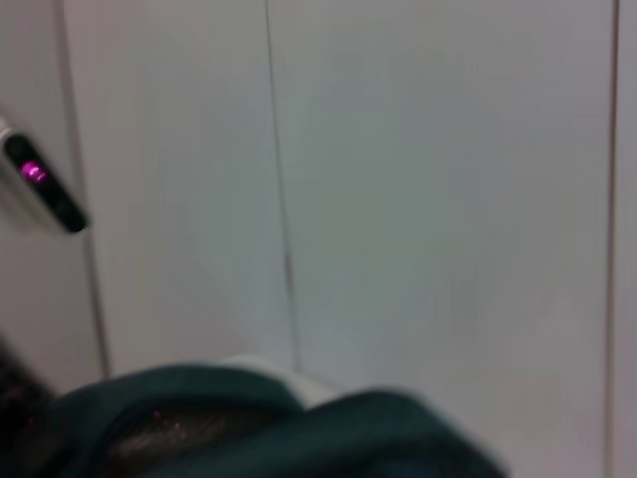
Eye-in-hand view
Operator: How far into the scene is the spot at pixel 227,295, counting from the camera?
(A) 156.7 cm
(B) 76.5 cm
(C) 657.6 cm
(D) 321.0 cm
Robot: (B)
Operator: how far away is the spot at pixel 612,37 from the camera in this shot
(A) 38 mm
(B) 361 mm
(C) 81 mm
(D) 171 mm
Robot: (B)
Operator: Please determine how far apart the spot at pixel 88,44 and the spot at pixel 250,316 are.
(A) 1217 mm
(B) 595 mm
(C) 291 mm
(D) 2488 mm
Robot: (B)
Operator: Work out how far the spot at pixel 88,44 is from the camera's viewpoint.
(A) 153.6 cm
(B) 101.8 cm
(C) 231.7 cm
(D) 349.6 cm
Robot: (B)
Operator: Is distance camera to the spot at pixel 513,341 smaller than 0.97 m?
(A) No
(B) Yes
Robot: (B)
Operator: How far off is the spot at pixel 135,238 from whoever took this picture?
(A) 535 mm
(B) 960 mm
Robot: (B)
